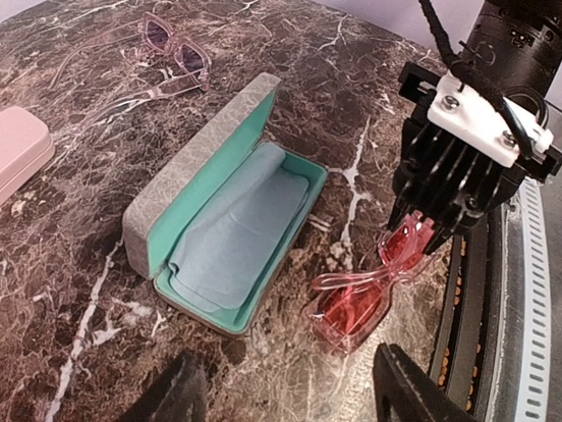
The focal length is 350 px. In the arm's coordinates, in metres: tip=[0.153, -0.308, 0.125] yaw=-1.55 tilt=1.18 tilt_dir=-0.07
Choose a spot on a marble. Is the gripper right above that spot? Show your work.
Marble: at (70, 335)
Spot straight below the gripper: (248, 403)
Gap right in the picture: about -0.114 m
Gap up in the picture: about 0.025 m
Picture right, in the arm's axes = (cos(yaw), sin(yaw)) = (cos(-1.55), sin(-1.55)) = (0.021, -1.000)
Picture up, in the arm's axes = (-sin(yaw), cos(yaw)) = (1.000, 0.021)
Move = gap right * picture right + gap up * picture up = -0.114 * (0.021, -1.000) + 0.025 * (1.000, 0.021) = (0.023, 0.115) m
New position = tip + move = (0.153, -0.308) + (0.023, 0.115) = (0.176, -0.193) m
Distance to move = sqrt(0.023^2 + 0.115^2) = 0.117 m
Lined up (within 0.02 m)? 0.117 >= 0.02, so no
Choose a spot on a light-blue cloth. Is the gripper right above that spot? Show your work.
Light-blue cloth: at (226, 246)
Spot straight below the gripper: (248, 403)
Gap right in the picture: about -0.020 m
Gap up in the picture: about 0.106 m
Picture right, in the arm's axes = (cos(yaw), sin(yaw)) = (cos(-1.55), sin(-1.55)) = (0.021, -1.000)
Picture up, in the arm's axes = (-sin(yaw), cos(yaw)) = (1.000, 0.021)
Move = gap right * picture right + gap up * picture up = -0.020 * (0.021, -1.000) + 0.106 * (1.000, 0.021) = (0.106, 0.022) m
New position = tip + move = (0.153, -0.308) + (0.106, 0.022) = (0.259, -0.286) m
Distance to move = sqrt(0.106^2 + 0.022^2) = 0.108 m
Lined up (within 0.02 m)? 0.108 >= 0.02, so no
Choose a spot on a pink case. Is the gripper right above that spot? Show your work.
Pink case: at (7, 151)
Spot straight below the gripper: (248, 403)
Gap right in the picture: about -0.210 m
Gap up in the picture: about 0.143 m
Picture right, in the arm's axes = (cos(yaw), sin(yaw)) = (cos(-1.55), sin(-1.55)) = (0.021, -1.000)
Picture up, in the arm's axes = (-sin(yaw), cos(yaw)) = (1.000, 0.021)
Move = gap right * picture right + gap up * picture up = -0.210 * (0.021, -1.000) + 0.143 * (1.000, 0.021) = (0.139, 0.213) m
New position = tip + move = (0.153, -0.308) + (0.139, 0.213) = (0.292, -0.095) m
Distance to move = sqrt(0.139^2 + 0.213^2) = 0.254 m
Lined up (within 0.02 m)? 0.254 >= 0.02, so no
